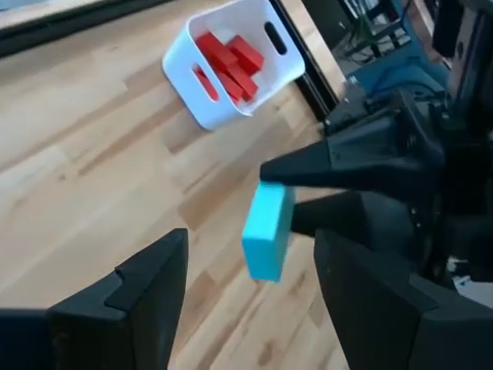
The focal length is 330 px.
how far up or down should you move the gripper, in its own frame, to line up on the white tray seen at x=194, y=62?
up: 62 mm
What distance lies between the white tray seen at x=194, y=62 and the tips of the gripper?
353 mm
